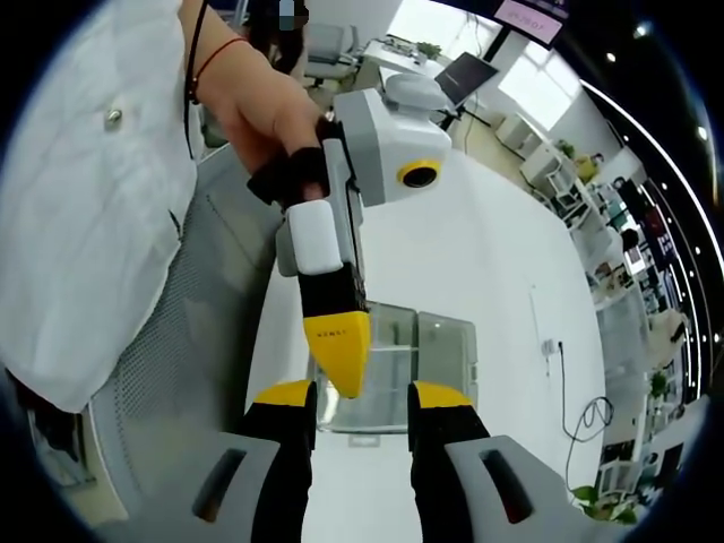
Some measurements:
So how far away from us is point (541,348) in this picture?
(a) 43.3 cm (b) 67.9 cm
(a)

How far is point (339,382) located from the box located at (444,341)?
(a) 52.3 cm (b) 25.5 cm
(b)

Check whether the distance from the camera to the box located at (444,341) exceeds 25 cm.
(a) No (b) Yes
(b)

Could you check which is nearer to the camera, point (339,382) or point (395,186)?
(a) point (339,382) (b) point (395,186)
(a)

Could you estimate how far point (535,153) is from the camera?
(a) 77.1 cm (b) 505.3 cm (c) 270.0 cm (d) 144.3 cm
(c)

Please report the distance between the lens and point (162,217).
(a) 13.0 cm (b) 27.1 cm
(a)

